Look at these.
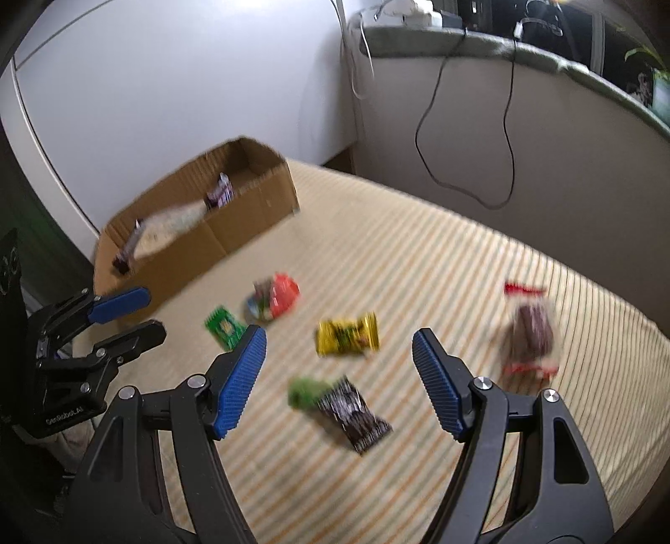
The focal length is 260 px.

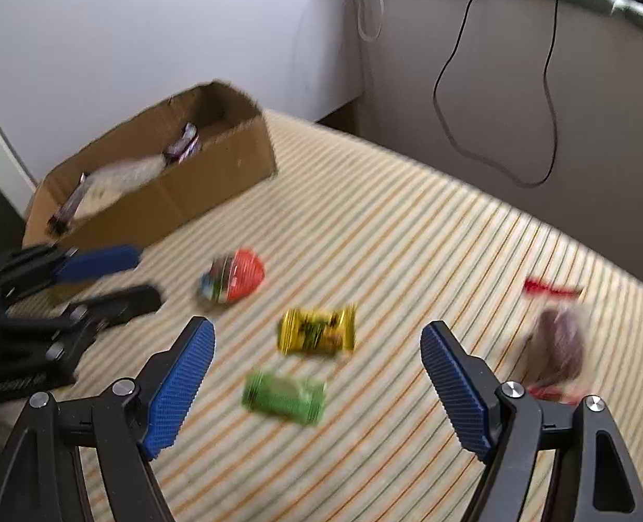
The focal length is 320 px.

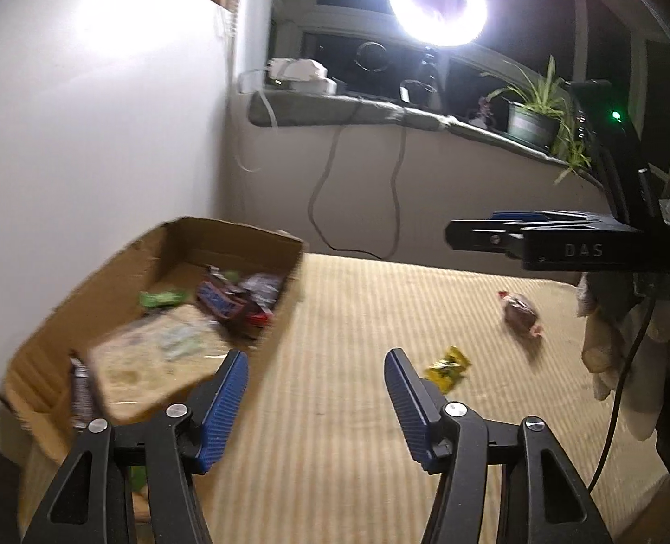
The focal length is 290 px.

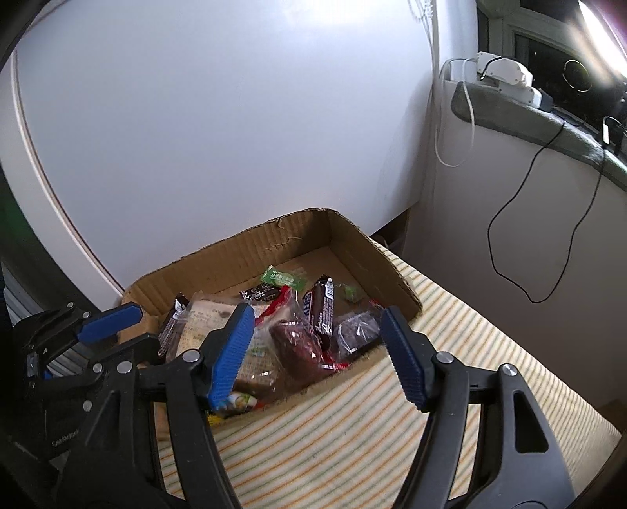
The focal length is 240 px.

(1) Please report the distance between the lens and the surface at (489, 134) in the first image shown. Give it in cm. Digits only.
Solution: 38.7
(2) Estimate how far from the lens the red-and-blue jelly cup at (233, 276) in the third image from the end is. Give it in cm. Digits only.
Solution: 20.8
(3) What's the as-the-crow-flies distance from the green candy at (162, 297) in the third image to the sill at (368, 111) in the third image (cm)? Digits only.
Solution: 50.8
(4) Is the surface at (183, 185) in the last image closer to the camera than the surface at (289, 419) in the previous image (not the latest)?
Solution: no
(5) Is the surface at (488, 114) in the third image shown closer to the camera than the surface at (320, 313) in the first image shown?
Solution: no
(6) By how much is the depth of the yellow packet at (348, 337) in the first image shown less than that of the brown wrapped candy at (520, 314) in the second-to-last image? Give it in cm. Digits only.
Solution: 10.1
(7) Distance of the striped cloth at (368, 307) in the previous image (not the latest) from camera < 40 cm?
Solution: yes
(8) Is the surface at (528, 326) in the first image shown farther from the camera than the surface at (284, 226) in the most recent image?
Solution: no
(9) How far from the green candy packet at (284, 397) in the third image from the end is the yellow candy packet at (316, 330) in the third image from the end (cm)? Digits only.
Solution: 4.3
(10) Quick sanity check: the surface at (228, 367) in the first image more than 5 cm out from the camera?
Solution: yes
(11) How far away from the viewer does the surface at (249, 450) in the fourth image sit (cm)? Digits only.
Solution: 14.5
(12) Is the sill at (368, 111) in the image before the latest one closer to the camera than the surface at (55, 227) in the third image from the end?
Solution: no
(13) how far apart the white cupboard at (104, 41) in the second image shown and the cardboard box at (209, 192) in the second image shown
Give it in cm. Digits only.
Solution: 25.5
